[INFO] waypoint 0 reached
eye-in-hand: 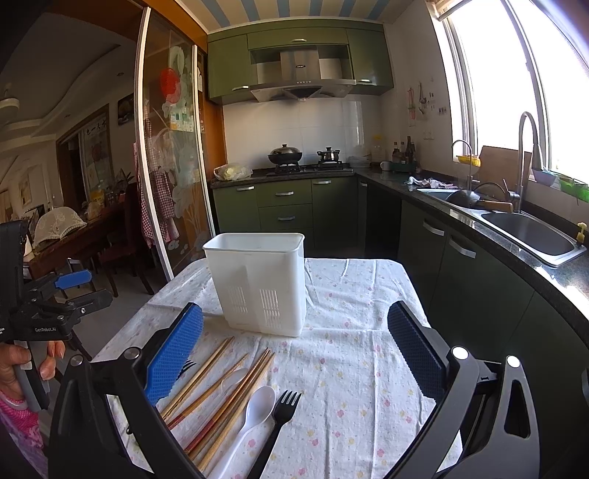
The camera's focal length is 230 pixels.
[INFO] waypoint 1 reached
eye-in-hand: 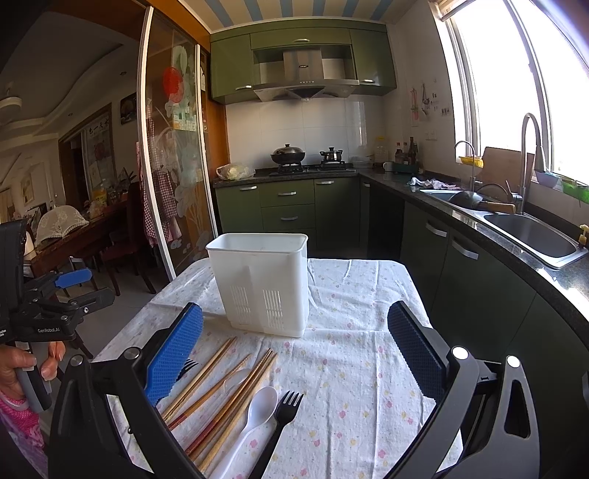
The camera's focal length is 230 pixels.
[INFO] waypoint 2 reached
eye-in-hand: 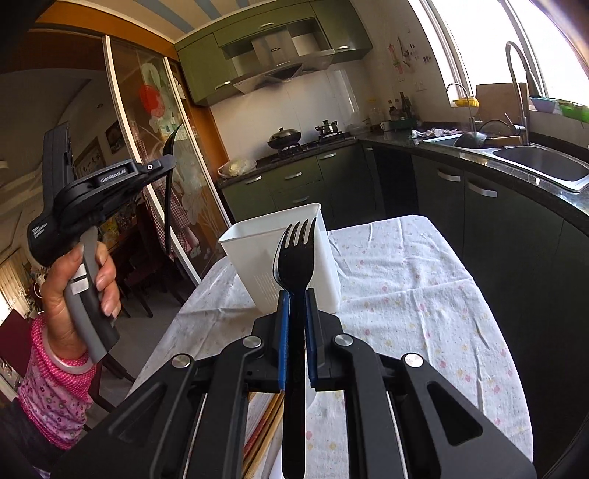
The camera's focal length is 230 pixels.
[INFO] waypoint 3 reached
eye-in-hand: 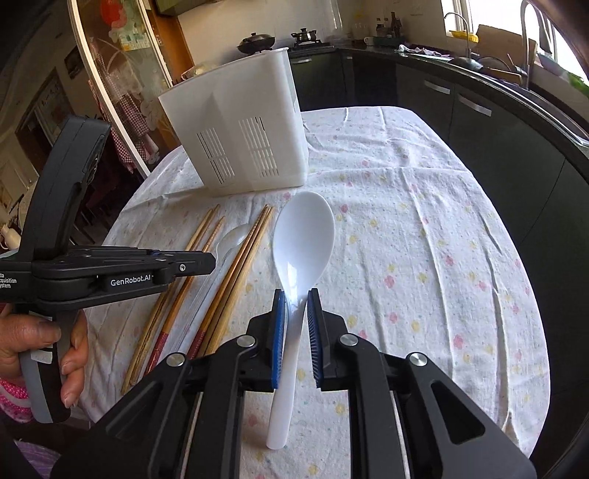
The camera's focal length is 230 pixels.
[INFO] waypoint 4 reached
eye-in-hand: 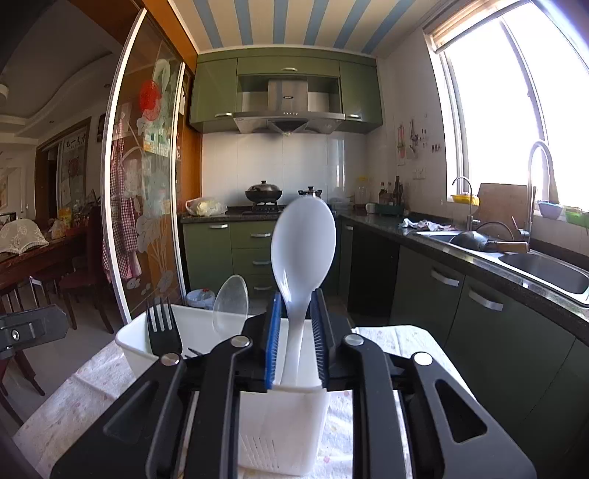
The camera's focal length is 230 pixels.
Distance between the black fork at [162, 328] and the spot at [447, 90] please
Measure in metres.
I get 1.86 m.
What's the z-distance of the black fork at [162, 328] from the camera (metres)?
That's 0.15 m.
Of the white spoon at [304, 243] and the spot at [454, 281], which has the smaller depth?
The white spoon at [304, 243].
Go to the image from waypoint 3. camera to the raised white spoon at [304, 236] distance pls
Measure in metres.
It's 0.13 m away.
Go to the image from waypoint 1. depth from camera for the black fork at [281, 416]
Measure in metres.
Roughly 0.21 m.
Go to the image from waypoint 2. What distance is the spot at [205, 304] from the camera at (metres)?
Approximately 0.47 m.
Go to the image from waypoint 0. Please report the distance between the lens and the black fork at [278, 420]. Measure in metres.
Roughly 0.21 m from the viewpoint.
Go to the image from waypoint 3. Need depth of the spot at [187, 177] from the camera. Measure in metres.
I'd estimate 0.35 m.
